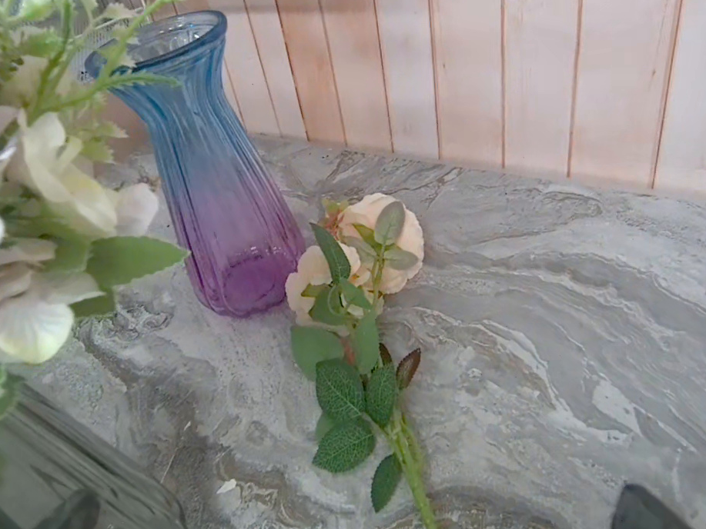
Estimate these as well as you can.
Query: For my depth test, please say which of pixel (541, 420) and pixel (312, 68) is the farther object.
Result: Pixel (312, 68) lies farther out.
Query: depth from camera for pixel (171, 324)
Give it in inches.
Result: Pixel (171, 324) sits about 18.7 inches away.
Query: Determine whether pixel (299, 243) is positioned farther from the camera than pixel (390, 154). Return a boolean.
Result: false
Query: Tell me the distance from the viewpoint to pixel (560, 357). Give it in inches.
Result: Maybe 14.4 inches.
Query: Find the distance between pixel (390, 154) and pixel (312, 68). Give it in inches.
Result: That's roughly 5.7 inches.
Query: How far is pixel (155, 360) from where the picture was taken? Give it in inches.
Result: I'd say 17.6 inches.
